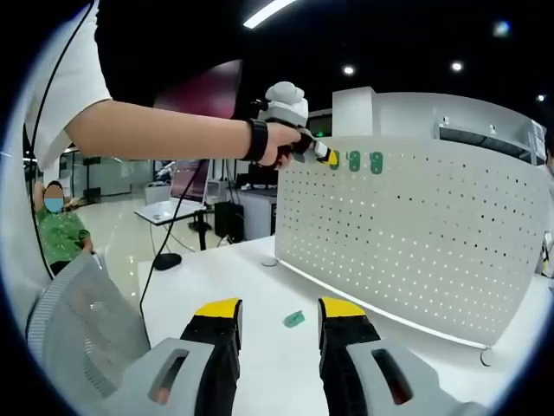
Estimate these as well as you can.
Query: between the point at [129, 241] and the white table @ [225, 286] which is further from camera
Result: The point at [129, 241].
Query: In this image, is the point at [290, 362] over 10 cm away from the camera? Return a boolean.
Result: True
Query: Range to the point at [396, 161]? Measure in cm.
Result: Around 28.4 cm.
Query: What's the camera depth reading for the point at [348, 114]? Measure in cm.
Result: Around 241.0 cm.
Query: Find the depth of the point at [151, 318]. Measure in cm.
Result: Around 25.8 cm.
Query: Would you say the point at [277, 321] lies more than 64 cm from where the camera is? Return a boolean.
Result: False
Query: Let me know the depth of the point at [349, 312]. Measure in cm.
Result: Around 8.3 cm.
